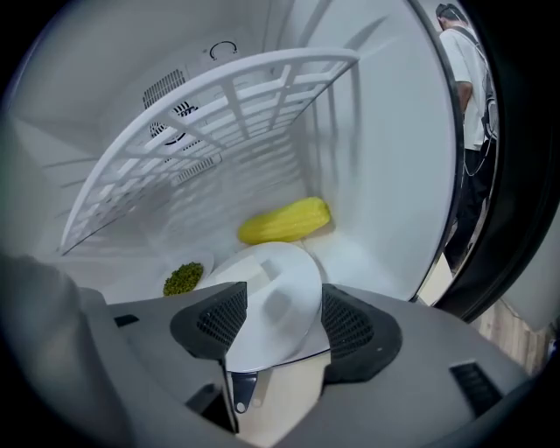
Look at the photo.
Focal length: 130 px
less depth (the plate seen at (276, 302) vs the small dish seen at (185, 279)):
The plate.
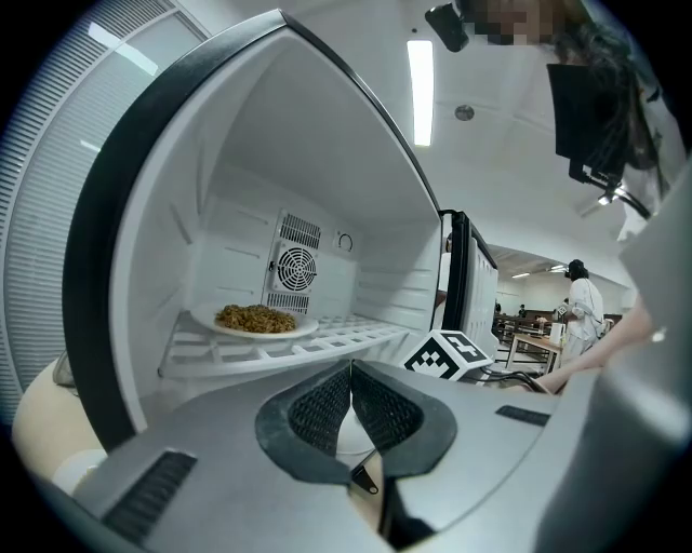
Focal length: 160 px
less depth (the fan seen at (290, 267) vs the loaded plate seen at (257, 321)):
The loaded plate.
